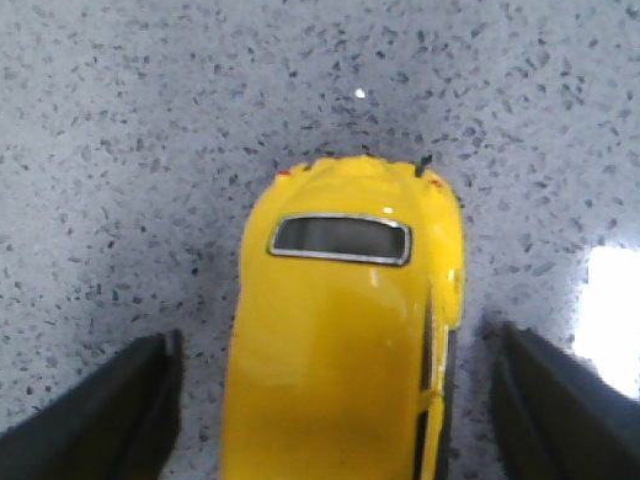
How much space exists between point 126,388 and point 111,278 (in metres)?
0.067

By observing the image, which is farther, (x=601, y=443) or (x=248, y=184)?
(x=248, y=184)

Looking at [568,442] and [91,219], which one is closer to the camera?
[568,442]

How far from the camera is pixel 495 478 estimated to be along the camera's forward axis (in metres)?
0.131

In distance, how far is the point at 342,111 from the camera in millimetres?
145

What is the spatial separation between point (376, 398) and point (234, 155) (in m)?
0.074

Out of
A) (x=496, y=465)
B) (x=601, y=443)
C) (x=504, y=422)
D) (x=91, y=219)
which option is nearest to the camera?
(x=601, y=443)

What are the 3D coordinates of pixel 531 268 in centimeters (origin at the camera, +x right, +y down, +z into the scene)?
(4.7, 0.6, 13.3)

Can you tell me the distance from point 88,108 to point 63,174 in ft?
0.060

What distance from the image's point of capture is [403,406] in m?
0.103

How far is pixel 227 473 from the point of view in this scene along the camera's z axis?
107mm

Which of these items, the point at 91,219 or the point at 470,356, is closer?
the point at 470,356

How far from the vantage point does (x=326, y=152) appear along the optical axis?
0.145 meters

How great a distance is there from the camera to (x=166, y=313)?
0.492 ft

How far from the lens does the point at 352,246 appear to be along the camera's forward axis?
4.28 inches

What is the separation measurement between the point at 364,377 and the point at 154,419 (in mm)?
36

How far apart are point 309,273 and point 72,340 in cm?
7.9

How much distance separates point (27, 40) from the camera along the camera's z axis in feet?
0.542

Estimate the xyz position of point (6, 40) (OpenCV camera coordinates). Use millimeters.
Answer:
(-85, -55, 167)

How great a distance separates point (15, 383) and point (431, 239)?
0.372 feet

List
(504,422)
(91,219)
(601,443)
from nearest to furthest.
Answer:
(601,443) < (504,422) < (91,219)

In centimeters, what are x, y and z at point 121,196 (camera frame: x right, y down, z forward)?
(-5.1, -1.1, 15.5)

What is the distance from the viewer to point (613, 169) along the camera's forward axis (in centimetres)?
13.1
